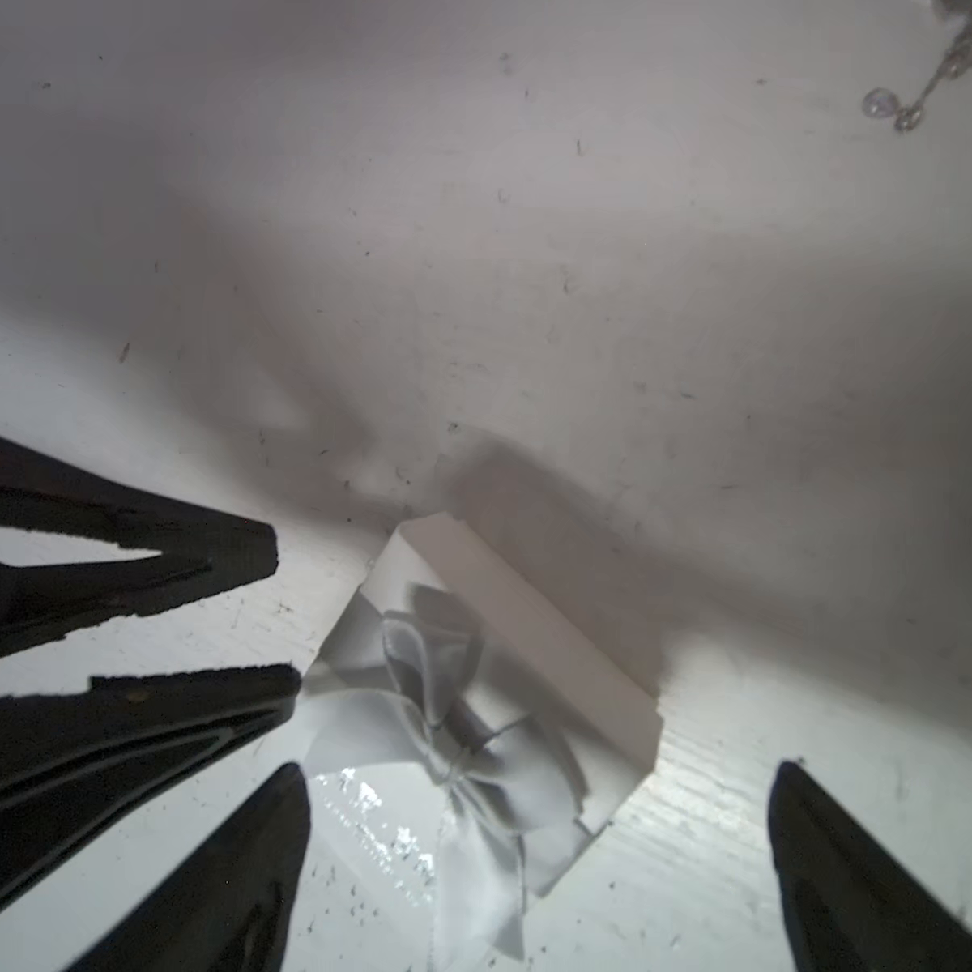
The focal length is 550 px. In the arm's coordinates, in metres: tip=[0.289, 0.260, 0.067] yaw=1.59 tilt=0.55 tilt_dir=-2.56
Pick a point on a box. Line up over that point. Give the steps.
Box: at (480, 674)
Going straight down, the gripper lands at: (573, 738)
Offset right in the picture ≈ -0.021 m
Offset up in the picture ≈ 0.011 m
Picture right, in the arm's axes = (cos(yaw), sin(yaw)) = (cos(1.59), sin(1.59)) = (-0.019, 1.000)
Picture up, in the arm's axes = (-sin(yaw), cos(yaw)) = (-1.000, -0.019)
Move = offset right · picture right + offset up · picture up = -0.021 · (-0.019, 1.000) + 0.011 · (-1.000, -0.019) = (-0.011, -0.021) m
Target = tip + move = (0.289, 0.260) + (-0.011, -0.021) = (0.278, 0.239) m
Distance to move = √((-0.011)² + (-0.021)²) = 0.024 m
Lined up already (within 0.02 m)? 0.024 ≥ 0.02, so no
